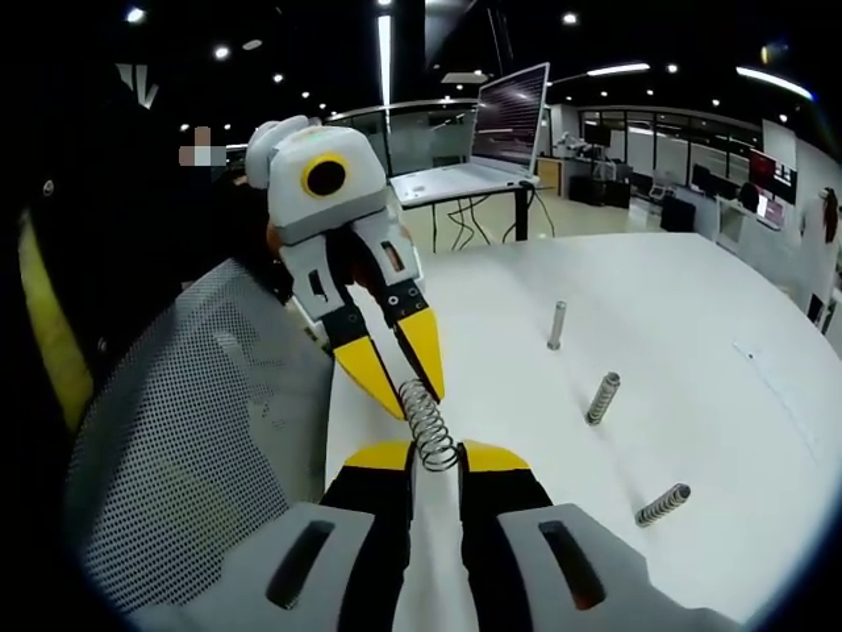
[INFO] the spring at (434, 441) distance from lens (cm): 12
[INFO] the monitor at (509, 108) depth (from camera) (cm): 45
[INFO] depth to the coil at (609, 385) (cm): 19
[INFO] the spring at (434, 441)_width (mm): 16
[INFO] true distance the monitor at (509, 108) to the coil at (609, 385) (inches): 23
